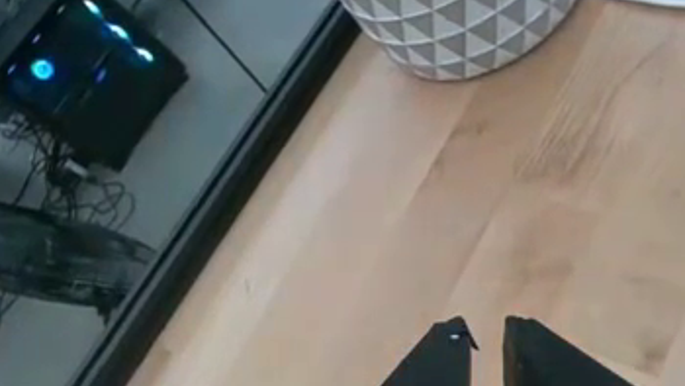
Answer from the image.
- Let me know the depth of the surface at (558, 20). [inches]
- That's 13 inches.
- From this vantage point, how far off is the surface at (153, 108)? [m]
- 2.51 meters from the camera.
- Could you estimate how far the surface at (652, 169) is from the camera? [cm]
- It's roughly 25 centimeters from the lens.
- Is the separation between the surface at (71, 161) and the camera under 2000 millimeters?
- no
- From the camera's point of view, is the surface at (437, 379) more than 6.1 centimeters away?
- yes
